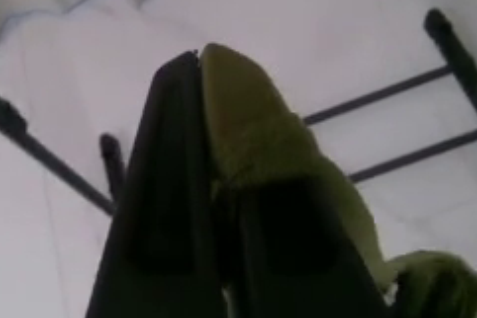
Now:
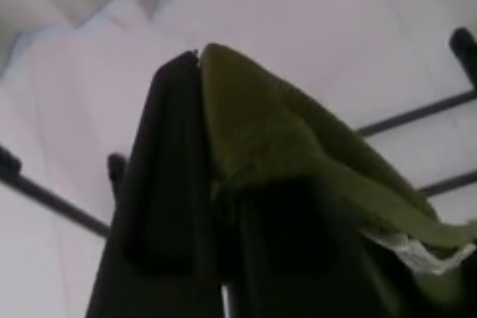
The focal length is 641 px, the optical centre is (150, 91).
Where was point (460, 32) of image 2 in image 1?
[433, 13]
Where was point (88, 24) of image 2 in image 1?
[77, 10]
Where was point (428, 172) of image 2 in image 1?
[410, 142]
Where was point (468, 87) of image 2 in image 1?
[442, 63]
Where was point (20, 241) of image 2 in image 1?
[14, 221]
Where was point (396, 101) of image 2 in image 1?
[376, 79]
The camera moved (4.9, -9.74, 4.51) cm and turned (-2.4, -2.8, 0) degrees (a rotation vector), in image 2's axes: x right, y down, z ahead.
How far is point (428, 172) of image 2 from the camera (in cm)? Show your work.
In image 1: (410, 142)
Lens distortion: small
Without the rotation = (410, 142) rotated by (2.4, 2.8, 0) degrees = (447, 116)
Disparity in y = 116 - 172 = -56 px
Pixels from centre = 116 - 91 = 25 px
Depth = (focal length * move down - pixels from centre * move ahead) / disparity = (641 * (-9.74) - 25 * 4.51) / (-56) = (-6243.34 - 112.75) / (-56) = -6356.09 / (-56) = 113.5 cm
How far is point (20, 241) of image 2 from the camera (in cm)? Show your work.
In image 1: (14, 221)
Lens distortion: small
Without the rotation = (14, 221) rotated by (2.4, 2.8, 0) degrees = (47, 192)
Disparity in y = 192 - 241 = -49 px
Pixels from centre = 192 - 91 = 101 px
Depth = (focal length * move down - pixels from centre * move ahead) / disparity = (641 * (-9.74) - 101 * 4.51) / (-49) = (-6243.34 - 455.51) / (-49) = -6698.85 / (-49) = 136.7 cm
